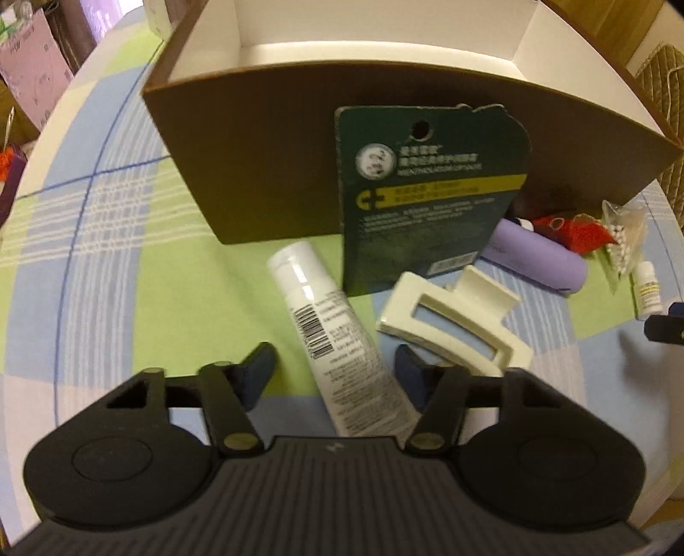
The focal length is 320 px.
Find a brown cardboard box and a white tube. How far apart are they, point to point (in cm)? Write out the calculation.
Brown cardboard box: at (248, 134), depth ≈ 10.8 cm
White tube: at (364, 400), depth ≈ 14.3 cm
Gap in the image plane ≈ 12.2 cm
Depth gap = 14.3 - 10.8 = 3.5 cm
Distance = sqrt(gap in the image plane^2 + depth gap^2) = sqrt(12.2^2 + 3.5^2) = 12.7 cm
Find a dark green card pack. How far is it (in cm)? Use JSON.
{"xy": [428, 180], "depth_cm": 11.9}
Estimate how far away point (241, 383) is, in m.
0.102
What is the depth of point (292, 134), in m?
0.113
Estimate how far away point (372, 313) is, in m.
0.176
